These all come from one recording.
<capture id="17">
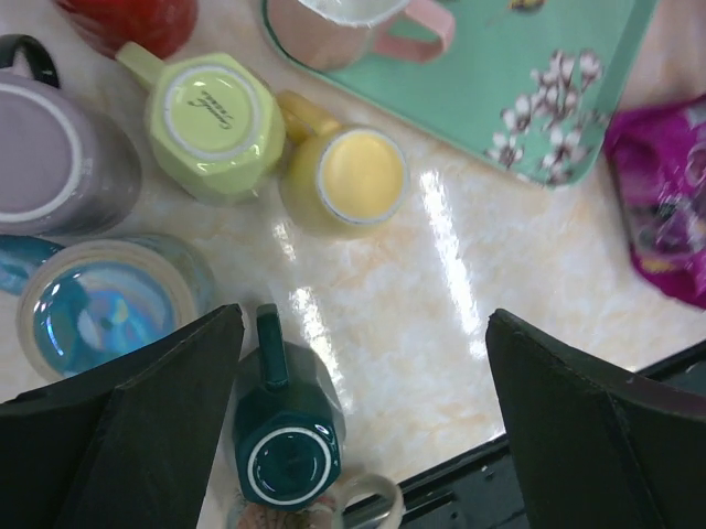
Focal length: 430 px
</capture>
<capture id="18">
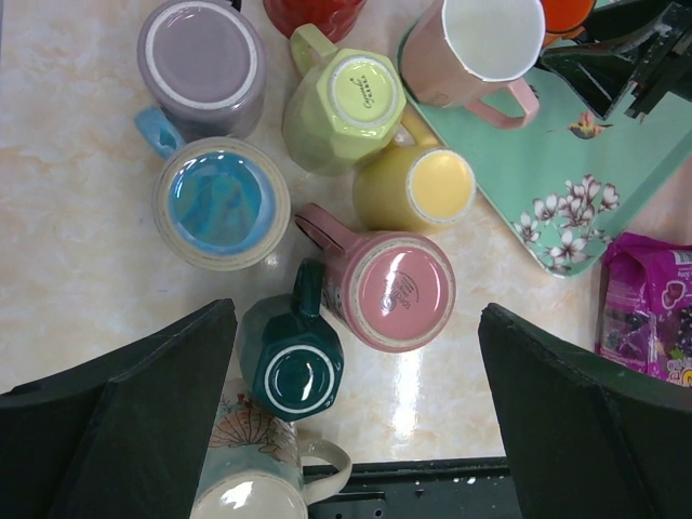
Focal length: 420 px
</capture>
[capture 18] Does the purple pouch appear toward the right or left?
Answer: Right
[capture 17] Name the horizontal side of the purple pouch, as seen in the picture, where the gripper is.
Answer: Left
